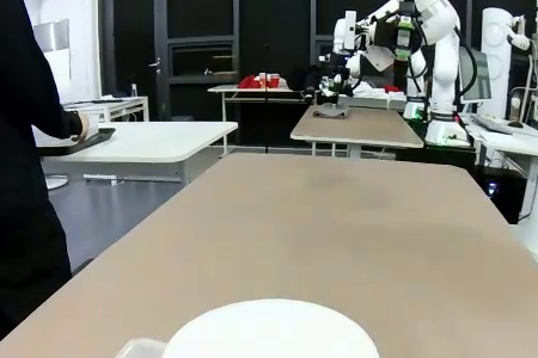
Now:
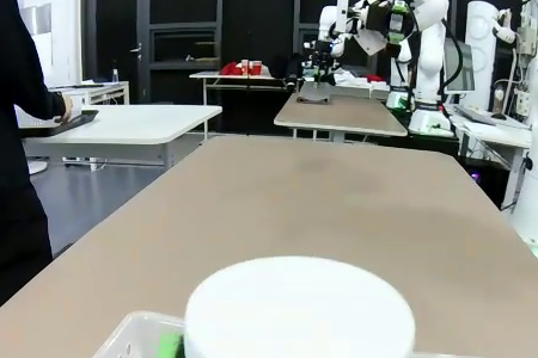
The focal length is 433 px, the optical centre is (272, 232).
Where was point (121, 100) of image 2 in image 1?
[140, 115]
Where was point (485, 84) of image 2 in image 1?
[502, 91]
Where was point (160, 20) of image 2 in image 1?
[178, 35]
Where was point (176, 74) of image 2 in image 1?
[195, 88]
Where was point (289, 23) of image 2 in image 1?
[306, 34]
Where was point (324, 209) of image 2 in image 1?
[333, 228]
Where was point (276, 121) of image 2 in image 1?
[293, 135]
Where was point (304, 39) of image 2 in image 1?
[320, 51]
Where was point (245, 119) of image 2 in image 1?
[265, 131]
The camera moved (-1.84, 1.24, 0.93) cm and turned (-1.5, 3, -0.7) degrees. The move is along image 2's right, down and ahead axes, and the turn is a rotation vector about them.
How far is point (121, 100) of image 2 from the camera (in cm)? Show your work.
In image 1: (140, 115)
Lens distortion: too large to triangulate
Depth by eye ≈ 423.9 cm
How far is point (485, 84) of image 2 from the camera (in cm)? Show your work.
In image 1: (502, 91)
Lens distortion: too large to triangulate
Depth by eye ≈ 337.8 cm
